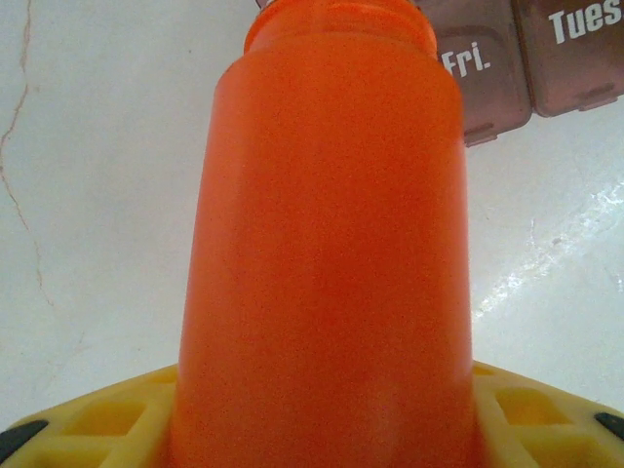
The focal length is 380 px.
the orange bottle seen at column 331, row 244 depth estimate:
0.057 metres
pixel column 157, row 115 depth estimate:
0.137 metres
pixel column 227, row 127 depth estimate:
0.068 metres
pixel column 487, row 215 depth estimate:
0.128 metres
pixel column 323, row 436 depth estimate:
0.053 metres
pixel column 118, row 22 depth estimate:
0.128 metres
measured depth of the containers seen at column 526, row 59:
0.094 metres
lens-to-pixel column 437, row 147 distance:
0.066 metres
